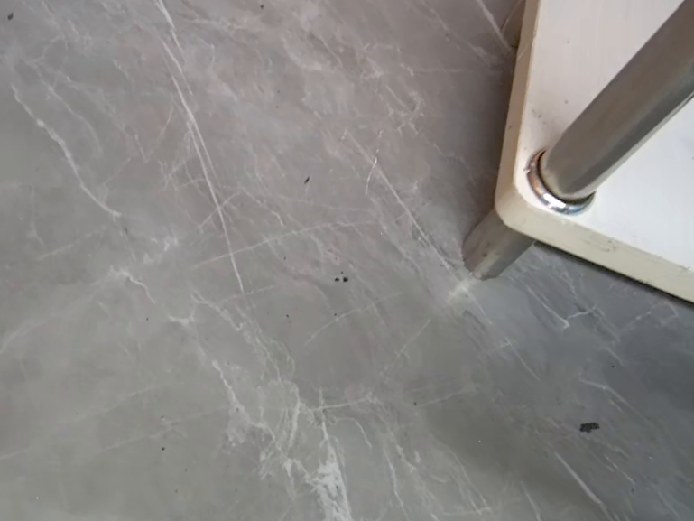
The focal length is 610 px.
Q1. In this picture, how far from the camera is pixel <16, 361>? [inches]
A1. Maybe 9.2in.

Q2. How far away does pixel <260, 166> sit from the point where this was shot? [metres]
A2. Roughly 0.316m.

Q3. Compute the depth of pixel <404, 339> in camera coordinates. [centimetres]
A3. Maybe 29.6cm.

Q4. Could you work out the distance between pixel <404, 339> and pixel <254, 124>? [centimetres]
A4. About 13.1cm.

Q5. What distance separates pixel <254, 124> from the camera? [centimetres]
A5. It's about 32.6cm away.

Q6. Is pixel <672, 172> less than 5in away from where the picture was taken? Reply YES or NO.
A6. NO.

